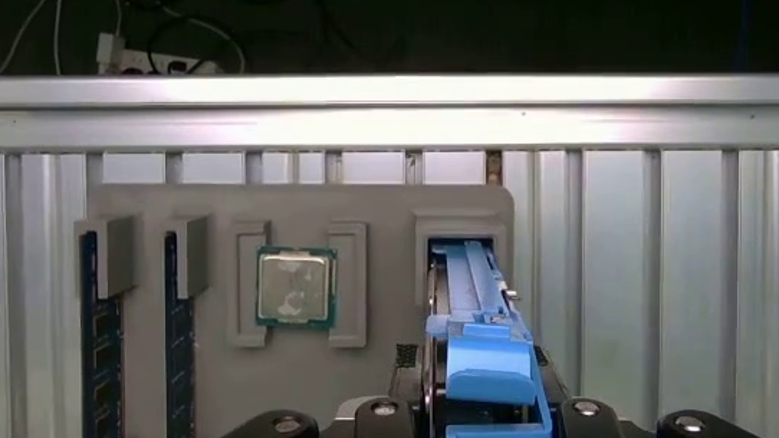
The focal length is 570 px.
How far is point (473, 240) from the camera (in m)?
0.252
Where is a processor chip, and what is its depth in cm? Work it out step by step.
Location: (295, 293)
Edges: (257, 286), (334, 286)
Apparent span = 334 − 257 = 77 px
Real span ≈ 3.6 cm
Depth = focal length × real span / apparent span = 570 × 3.6 / 77 = 26.6 cm
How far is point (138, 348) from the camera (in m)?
0.274
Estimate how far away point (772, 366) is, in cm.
29.1
